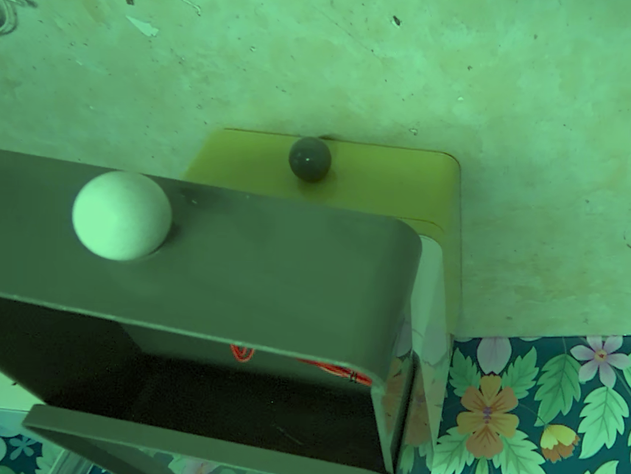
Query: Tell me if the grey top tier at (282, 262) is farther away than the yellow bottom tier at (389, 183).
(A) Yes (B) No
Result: B
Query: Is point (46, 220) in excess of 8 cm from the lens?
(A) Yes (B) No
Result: A
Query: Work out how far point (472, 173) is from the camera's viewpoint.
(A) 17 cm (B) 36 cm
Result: B
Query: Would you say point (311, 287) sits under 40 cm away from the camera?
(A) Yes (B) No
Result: A
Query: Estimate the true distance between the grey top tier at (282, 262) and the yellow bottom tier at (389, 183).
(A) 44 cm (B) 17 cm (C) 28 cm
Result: B
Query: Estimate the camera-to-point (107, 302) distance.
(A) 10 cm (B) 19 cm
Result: B
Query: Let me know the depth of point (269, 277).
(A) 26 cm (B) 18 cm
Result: B
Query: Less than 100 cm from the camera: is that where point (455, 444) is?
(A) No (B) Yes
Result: B
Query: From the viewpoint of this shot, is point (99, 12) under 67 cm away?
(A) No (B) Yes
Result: B
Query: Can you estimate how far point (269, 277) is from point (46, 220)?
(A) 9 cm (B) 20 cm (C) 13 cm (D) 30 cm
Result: A
